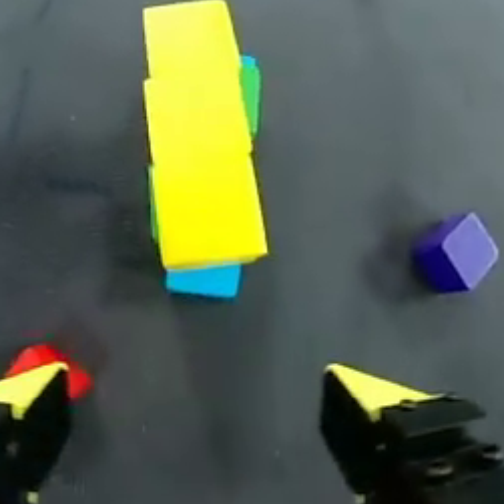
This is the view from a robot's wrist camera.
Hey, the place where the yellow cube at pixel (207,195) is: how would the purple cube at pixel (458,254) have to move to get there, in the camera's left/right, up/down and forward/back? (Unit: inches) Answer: left: 5.1; up: 1.0; back: 2.2
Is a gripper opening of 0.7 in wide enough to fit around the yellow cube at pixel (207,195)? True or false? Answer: False
